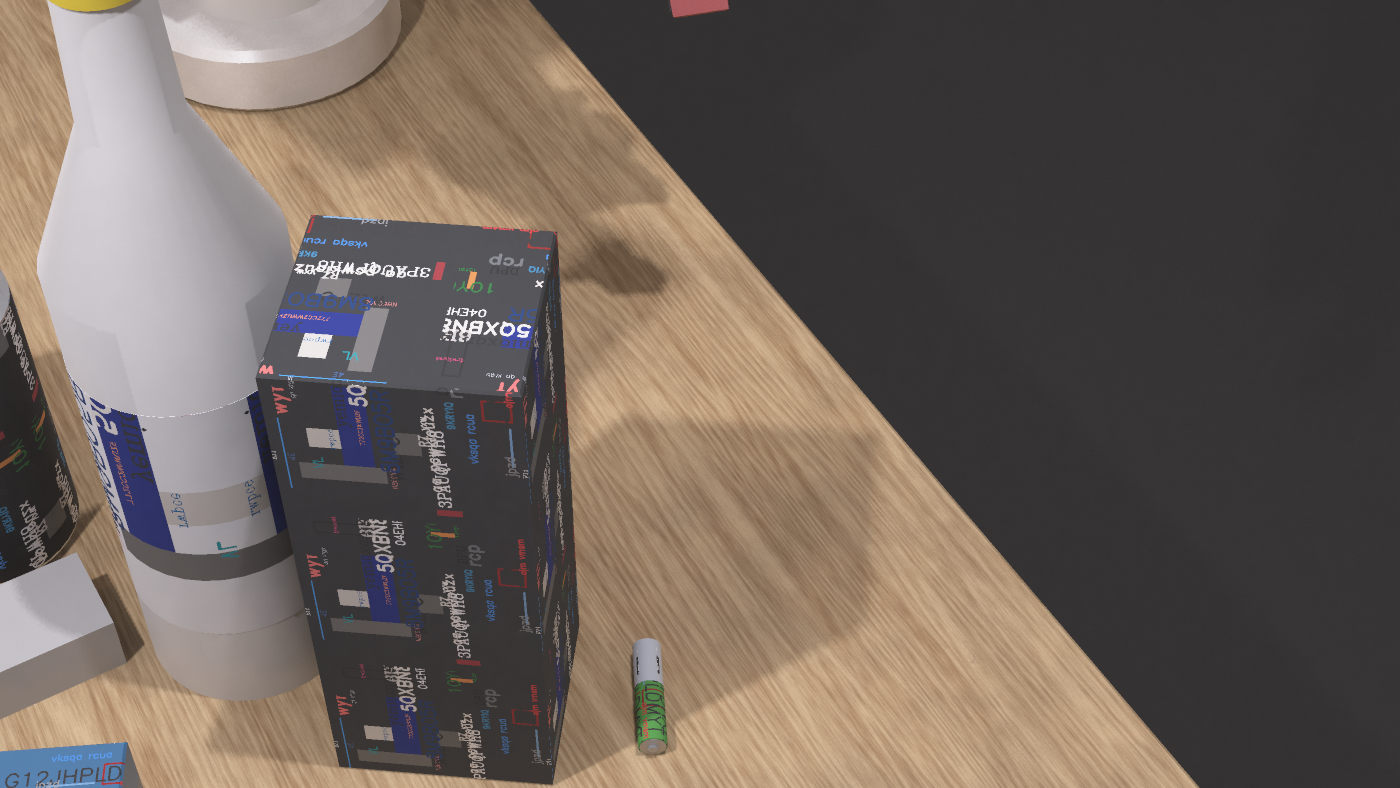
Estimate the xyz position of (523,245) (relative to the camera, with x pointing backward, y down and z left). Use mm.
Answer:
(-604, -45, 53)

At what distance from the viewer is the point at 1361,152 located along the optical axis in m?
2.147

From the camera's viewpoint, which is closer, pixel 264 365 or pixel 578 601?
pixel 264 365

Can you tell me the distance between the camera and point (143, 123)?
56.7 centimetres

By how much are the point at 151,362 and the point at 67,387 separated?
25.3cm

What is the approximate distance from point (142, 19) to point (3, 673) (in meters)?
0.271

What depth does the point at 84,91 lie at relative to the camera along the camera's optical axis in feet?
1.832

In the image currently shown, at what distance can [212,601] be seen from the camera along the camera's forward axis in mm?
685

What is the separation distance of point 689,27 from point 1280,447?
0.841 meters

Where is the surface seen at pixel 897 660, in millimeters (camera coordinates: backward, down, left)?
(-742, 98, -73)

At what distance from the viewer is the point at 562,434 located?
2.159 feet

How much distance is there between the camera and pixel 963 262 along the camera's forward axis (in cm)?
202.1

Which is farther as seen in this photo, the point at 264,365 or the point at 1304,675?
the point at 1304,675

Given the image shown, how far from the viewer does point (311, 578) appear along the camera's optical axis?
63.0 cm

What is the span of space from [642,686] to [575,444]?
130 mm

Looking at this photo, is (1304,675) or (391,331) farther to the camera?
(1304,675)

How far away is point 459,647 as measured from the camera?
25.56 inches
